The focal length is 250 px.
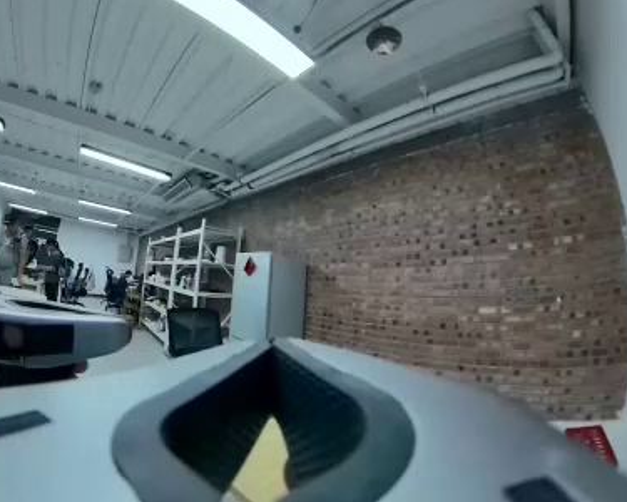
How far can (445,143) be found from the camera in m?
1.851

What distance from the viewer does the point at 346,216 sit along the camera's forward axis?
239.9 centimetres

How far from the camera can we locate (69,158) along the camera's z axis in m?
2.672

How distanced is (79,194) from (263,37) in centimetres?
512.6

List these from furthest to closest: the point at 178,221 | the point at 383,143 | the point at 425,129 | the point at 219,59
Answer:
1. the point at 178,221
2. the point at 383,143
3. the point at 425,129
4. the point at 219,59

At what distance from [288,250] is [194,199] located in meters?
2.215

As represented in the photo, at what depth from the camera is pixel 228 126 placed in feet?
7.773

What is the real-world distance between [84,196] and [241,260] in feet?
13.869

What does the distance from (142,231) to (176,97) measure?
3.928 m

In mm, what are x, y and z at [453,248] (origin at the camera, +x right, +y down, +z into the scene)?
(1025, 3, 1775)

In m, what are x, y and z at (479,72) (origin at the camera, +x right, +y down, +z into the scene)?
(1.396, -1.356, 1.581)

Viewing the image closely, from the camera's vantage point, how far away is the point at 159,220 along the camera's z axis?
4607 mm

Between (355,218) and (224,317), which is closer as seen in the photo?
(355,218)

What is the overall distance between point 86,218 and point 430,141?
19.585ft

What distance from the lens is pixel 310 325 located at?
8.266ft

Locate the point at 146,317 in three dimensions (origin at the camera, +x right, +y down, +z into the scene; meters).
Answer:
(-3.241, 1.417, 4.338)

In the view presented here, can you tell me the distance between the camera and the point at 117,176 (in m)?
3.361

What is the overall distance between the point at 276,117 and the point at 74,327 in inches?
101.06

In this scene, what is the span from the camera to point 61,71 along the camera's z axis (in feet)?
3.855

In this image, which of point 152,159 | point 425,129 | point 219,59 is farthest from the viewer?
point 152,159

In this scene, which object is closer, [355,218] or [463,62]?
[463,62]

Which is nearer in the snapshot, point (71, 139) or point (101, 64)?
point (101, 64)

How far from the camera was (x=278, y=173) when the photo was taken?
269.5 centimetres
